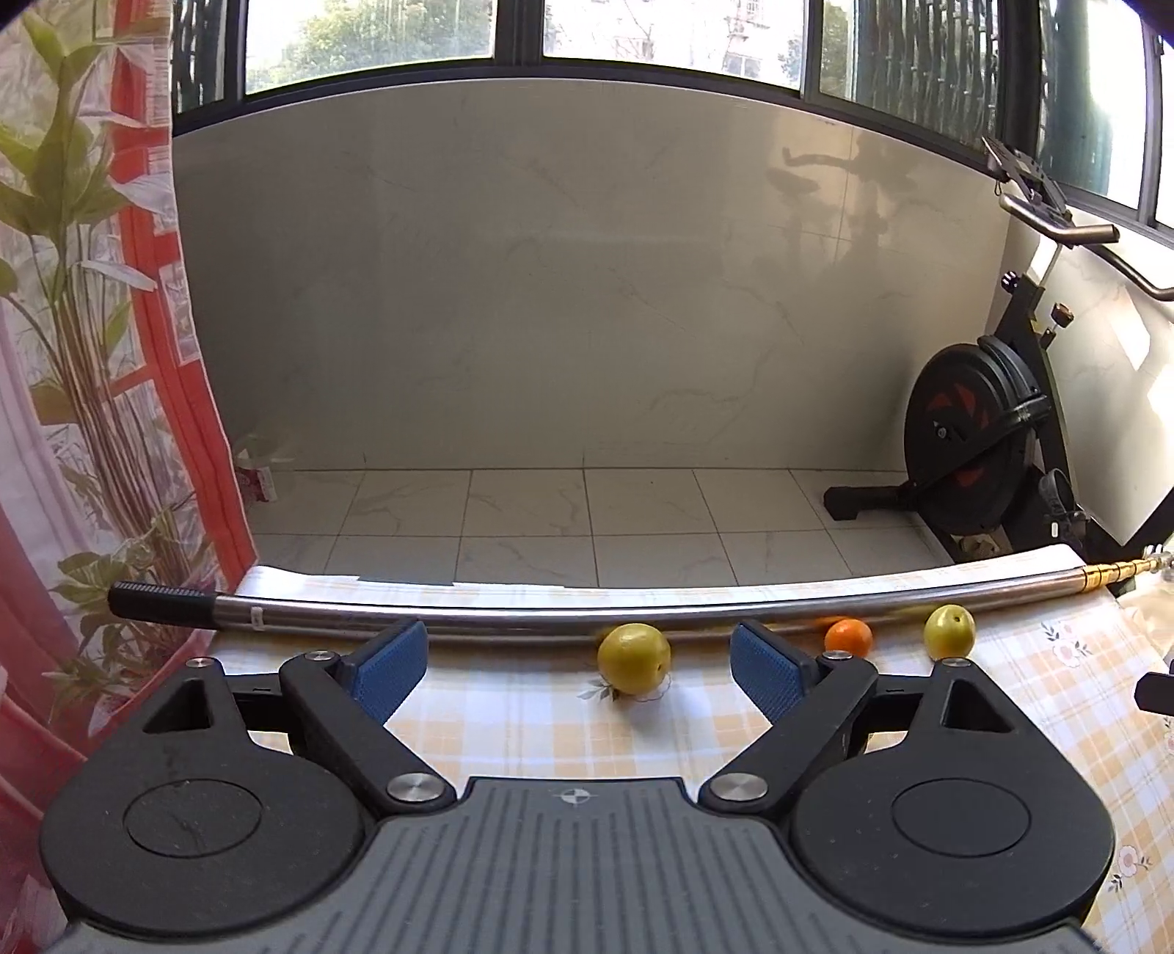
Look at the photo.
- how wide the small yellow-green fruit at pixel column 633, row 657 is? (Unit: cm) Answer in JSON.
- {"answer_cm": 4.9}
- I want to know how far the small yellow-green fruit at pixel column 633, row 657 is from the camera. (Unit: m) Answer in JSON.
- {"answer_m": 0.339}
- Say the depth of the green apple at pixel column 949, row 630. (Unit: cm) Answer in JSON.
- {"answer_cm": 35.2}
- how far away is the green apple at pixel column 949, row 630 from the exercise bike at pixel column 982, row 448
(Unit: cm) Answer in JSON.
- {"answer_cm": 91.9}
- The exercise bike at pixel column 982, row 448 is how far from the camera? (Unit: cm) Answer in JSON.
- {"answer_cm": 99.5}
